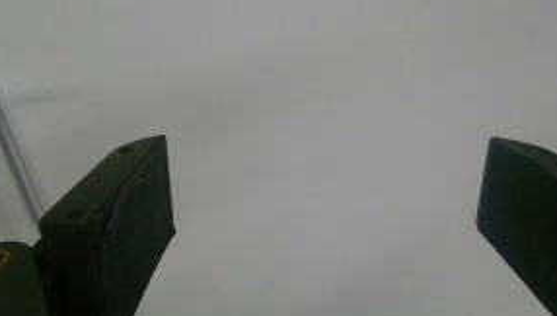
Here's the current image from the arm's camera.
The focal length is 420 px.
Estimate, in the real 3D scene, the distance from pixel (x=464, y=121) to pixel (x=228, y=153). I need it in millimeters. 159mm.
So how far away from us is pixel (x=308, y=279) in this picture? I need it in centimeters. 20.9cm.
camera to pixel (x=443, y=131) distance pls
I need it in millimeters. 267mm.
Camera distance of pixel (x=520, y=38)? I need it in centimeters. 32.2cm.
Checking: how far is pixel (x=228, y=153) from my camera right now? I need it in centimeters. 22.0cm.
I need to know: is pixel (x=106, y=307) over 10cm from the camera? No.
